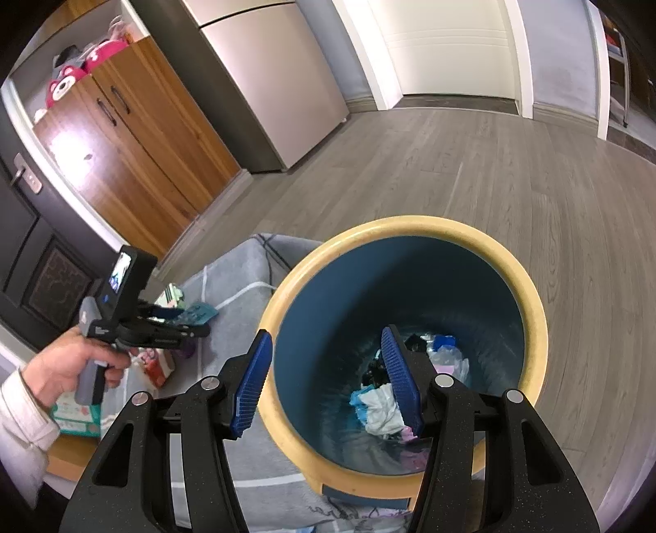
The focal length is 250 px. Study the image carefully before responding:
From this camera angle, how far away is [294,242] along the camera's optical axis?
1.520 feet

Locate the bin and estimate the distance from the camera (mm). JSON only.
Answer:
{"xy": [533, 312], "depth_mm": 145}

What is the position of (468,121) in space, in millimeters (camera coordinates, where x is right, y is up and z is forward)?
(590, 629, 804)

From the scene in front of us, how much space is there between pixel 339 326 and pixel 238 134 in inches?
39.04

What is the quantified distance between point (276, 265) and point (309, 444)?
0.29 metres

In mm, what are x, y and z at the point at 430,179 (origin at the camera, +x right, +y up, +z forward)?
(304, 272, 674)

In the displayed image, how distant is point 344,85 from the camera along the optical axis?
110.5 centimetres

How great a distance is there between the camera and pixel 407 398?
0.253 feet

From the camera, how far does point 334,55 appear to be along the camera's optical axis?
953 mm

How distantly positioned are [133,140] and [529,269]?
4.118 feet

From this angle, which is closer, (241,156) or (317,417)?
(317,417)

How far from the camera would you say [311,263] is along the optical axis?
10.70 inches

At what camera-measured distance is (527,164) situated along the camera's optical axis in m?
0.56

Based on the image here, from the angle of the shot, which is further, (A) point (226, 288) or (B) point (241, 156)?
(B) point (241, 156)

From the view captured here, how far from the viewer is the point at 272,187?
1.00 metres

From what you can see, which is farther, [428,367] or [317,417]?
[317,417]

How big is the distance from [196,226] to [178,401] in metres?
1.07

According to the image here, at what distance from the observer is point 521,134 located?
2.128 feet
